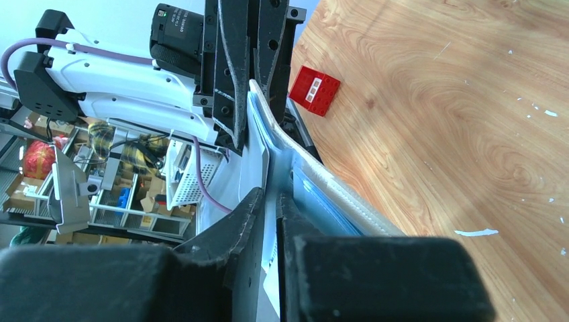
the spot at x=463, y=125 range from camera: 27.0 cm.
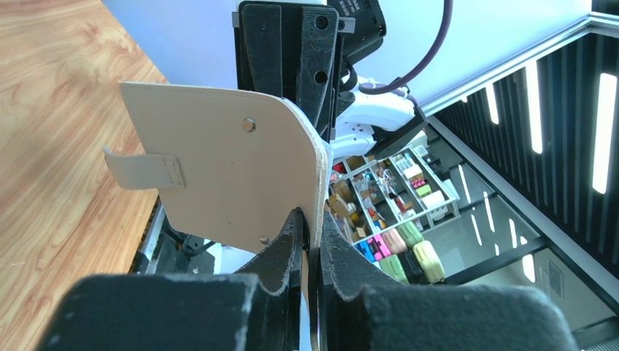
the spot at x=182, y=172 range from camera: 18.1 cm.
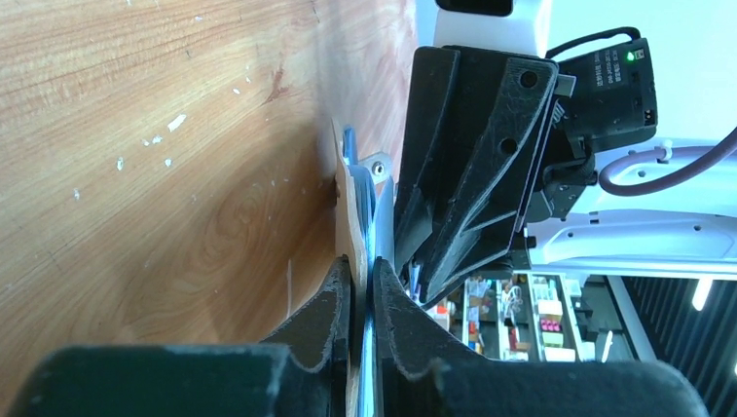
the spot at x=699, y=231 range from camera: 38.0 cm.
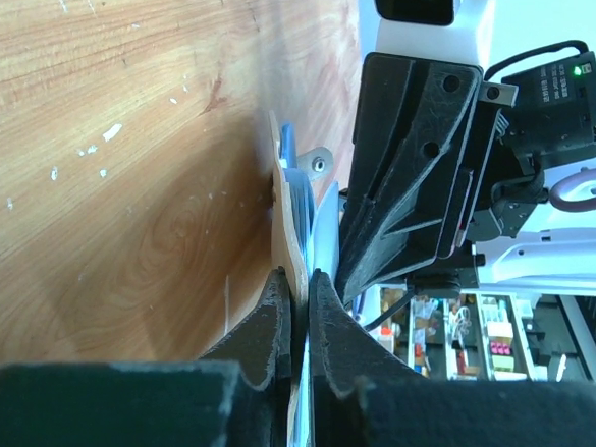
the spot at x=210, y=213 range from camera: 19.5 cm.
